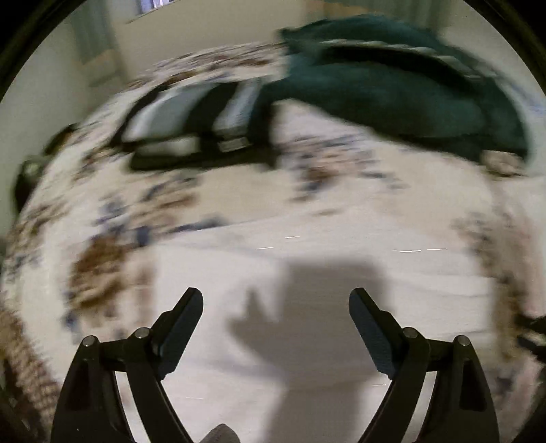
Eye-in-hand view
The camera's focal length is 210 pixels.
A string stretched from the point at 352,87 to the point at 262,68 would measure 0.335 meters.
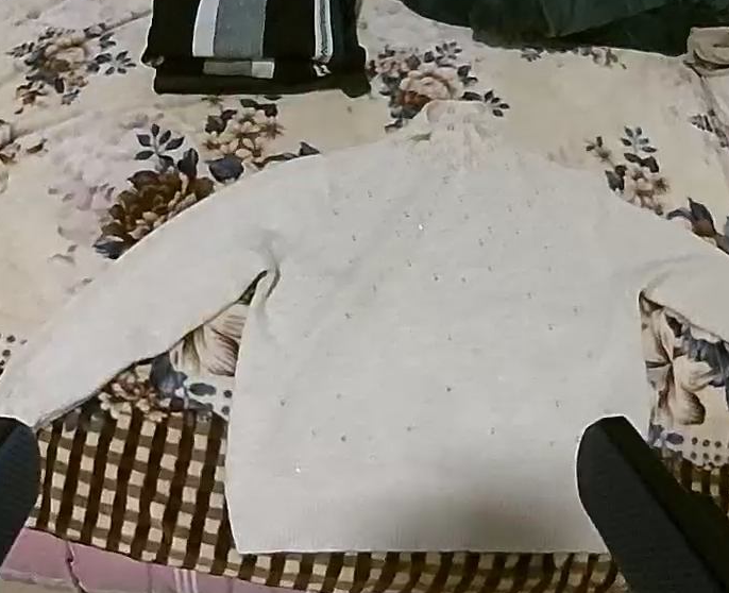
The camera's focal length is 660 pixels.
A string stretched from the white sweater at 408,349 to the point at 154,527 would measure 0.326 meters.
